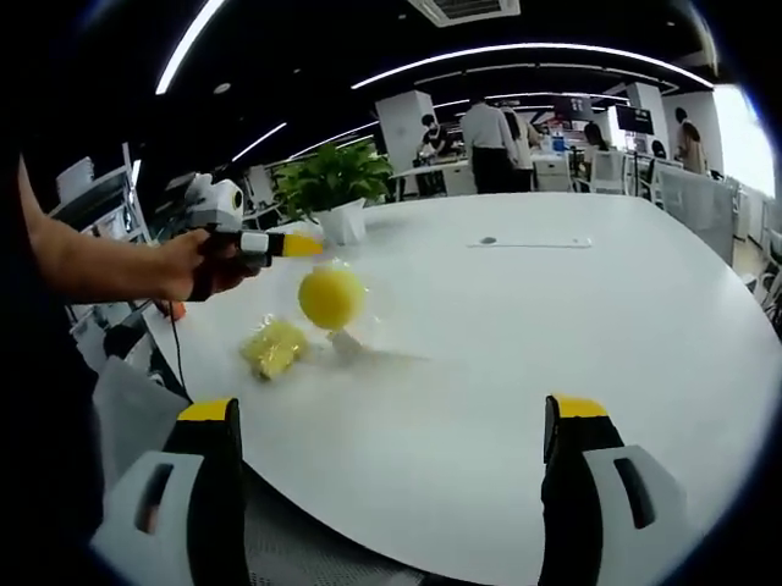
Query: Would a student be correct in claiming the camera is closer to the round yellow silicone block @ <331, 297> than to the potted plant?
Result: Yes.
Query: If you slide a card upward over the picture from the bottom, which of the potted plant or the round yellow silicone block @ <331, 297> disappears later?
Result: The potted plant.
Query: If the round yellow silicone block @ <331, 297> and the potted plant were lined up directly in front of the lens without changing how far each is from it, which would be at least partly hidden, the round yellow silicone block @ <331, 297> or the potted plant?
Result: The potted plant.
